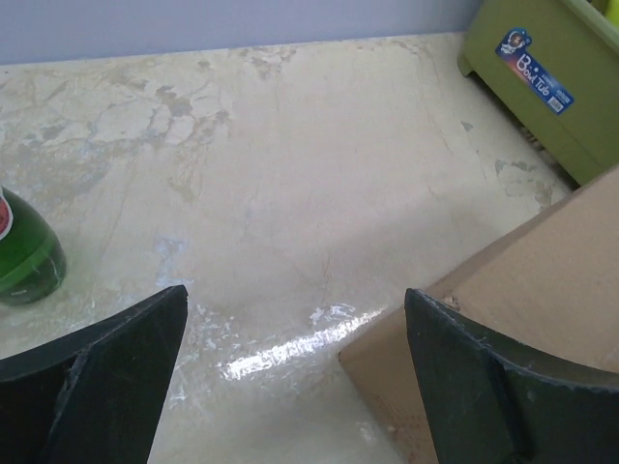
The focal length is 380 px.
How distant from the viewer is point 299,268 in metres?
0.37

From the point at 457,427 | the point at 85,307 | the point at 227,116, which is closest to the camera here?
the point at 457,427

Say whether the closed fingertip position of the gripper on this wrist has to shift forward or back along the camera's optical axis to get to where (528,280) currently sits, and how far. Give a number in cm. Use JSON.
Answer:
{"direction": "forward", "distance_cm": 4.7}

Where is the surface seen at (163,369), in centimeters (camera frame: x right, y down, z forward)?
(-5.0, 4.5, 12.4)

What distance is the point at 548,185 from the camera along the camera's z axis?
0.51 metres

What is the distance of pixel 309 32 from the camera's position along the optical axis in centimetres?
50.6

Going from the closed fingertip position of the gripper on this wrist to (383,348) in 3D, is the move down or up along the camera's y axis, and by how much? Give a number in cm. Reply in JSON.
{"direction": "down", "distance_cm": 5.3}

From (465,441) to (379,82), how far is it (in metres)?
0.50

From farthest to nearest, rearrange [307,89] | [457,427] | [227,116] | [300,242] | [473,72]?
1. [473,72]
2. [307,89]
3. [227,116]
4. [300,242]
5. [457,427]

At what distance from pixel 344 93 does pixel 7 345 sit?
1.428 feet

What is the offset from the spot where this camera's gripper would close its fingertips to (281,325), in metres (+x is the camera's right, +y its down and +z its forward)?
(-0.023, 0.058, 0.196)

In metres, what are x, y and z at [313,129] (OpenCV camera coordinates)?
(-0.002, -0.127, 0.452)

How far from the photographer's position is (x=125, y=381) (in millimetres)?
99

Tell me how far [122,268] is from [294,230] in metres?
0.16

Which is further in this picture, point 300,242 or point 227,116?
point 227,116

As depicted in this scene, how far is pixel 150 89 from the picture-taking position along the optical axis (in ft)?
1.38

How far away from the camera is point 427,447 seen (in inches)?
10.44

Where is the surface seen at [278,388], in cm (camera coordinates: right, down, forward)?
(-3.2, 13.1, 32.1)

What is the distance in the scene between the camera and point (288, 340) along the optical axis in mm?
340

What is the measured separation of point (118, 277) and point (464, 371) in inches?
12.45

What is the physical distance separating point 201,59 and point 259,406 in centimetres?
39.6

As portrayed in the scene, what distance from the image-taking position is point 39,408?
6.8 cm

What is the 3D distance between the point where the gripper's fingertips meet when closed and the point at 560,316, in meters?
0.14

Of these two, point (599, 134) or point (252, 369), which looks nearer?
point (252, 369)

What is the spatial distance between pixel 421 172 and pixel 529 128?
18.3cm

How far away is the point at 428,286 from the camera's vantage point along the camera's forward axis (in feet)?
1.30

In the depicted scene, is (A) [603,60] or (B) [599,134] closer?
(A) [603,60]
